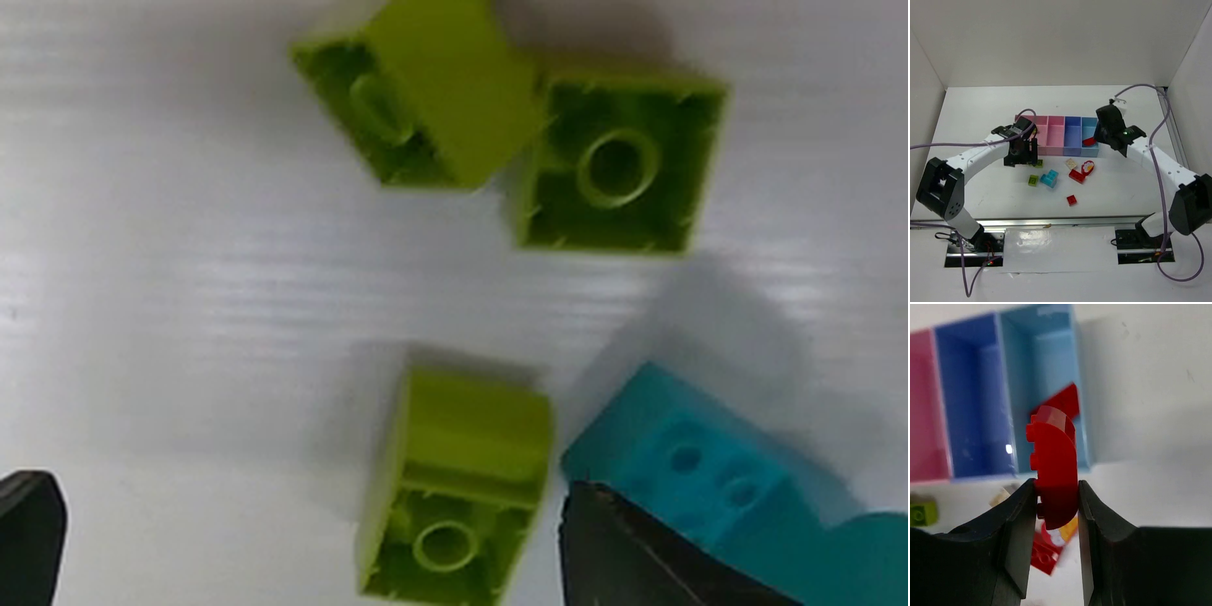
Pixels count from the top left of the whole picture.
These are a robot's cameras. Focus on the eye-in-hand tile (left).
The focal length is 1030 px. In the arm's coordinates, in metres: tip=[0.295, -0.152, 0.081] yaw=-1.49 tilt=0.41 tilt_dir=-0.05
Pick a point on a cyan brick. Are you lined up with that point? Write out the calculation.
Cyan brick: pixel (731, 495)
Spot straight below the gripper: (293, 311)
Error right in the image ~ 0.091 m
Error up in the image ~ -0.034 m
Image right, in the arm's axes = (cos(yaw), sin(yaw)) = (cos(-1.49), sin(-1.49)) = (0.081, -0.997)
Image up, in the arm's axes = (-sin(yaw), cos(yaw)) = (0.997, 0.081)
Move = error right * image right + error up * image up = 0.091 * (0.081, -0.997) + (-0.034) * (0.997, 0.081) = (-0.027, -0.093) m
Target = tip + move = (0.295, -0.152) + (-0.027, -0.093) = (0.268, -0.245) m
Distance to move = sqrt((-0.027)**2 + (-0.093)**2) = 0.097 m
Lined up (within 0.02 m)? 0.097 >= 0.02, so no
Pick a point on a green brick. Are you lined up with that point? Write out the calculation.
Green brick: pixel (455, 482)
Spot straight below the gripper: (293, 311)
Error right in the image ~ 0.032 m
Error up in the image ~ -0.029 m
Image right, in the arm's axes = (cos(yaw), sin(yaw)) = (cos(-1.49), sin(-1.49)) = (0.081, -0.997)
Image up, in the arm's axes = (-sin(yaw), cos(yaw)) = (0.997, 0.081)
Move = error right * image right + error up * image up = 0.032 * (0.081, -0.997) + (-0.029) * (0.997, 0.081) = (-0.026, -0.034) m
Target = tip + move = (0.295, -0.152) + (-0.026, -0.034) = (0.269, -0.186) m
Distance to move = sqrt((-0.026)**2 + (-0.034)**2) = 0.043 m
Lined up (within 0.02 m)? 0.043 >= 0.02, so no
